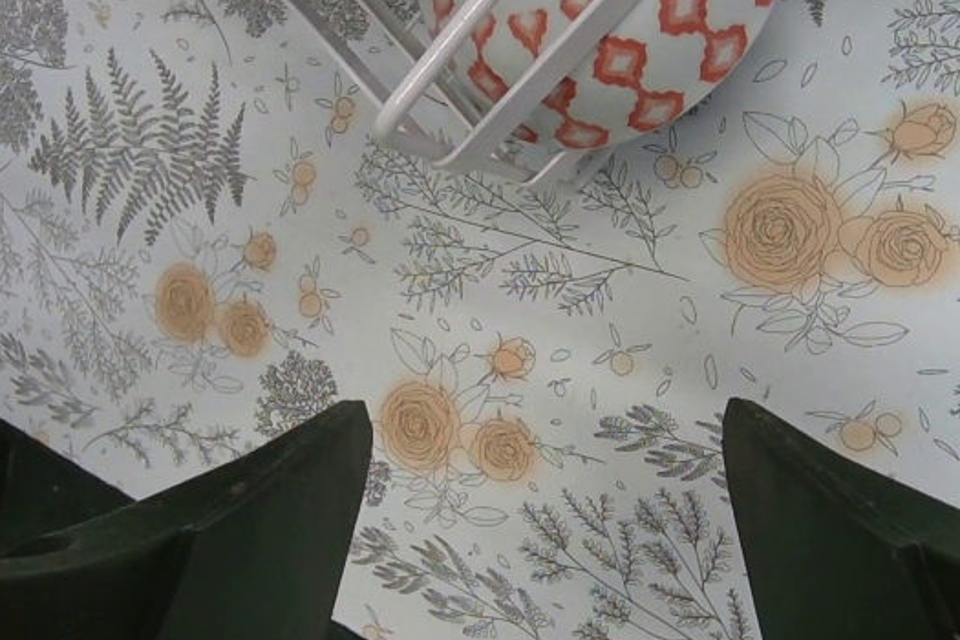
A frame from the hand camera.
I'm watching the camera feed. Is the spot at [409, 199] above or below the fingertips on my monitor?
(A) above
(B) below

A

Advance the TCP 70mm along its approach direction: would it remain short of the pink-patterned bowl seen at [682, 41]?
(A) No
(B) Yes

B

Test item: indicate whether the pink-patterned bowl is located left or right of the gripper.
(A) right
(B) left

A

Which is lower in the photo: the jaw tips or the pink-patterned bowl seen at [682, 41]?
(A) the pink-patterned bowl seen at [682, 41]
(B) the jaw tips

B

